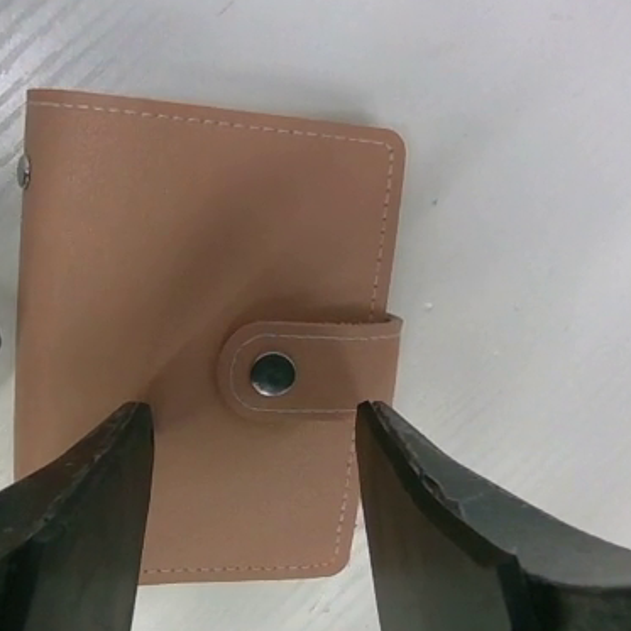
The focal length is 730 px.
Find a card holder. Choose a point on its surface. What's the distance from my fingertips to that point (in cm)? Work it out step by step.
Where the fingertips would meet: at (252, 414), depth ≈ 15.0 cm
Card holder: at (212, 227), depth ≈ 14.8 cm
Ahead = object depth − fingertip depth = 14.8 − 15.0 = -0.2 cm
Right of the fingertips ≈ -0.8 cm
Down from the fingertips ≈ -3.8 cm
Total distance = √(ahead² + right² + down²) = √((-0.2)² + (-0.8)² + (-3.8)²) = 3.9 cm
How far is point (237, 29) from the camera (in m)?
0.155
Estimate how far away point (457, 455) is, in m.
0.186
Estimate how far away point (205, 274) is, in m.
0.149
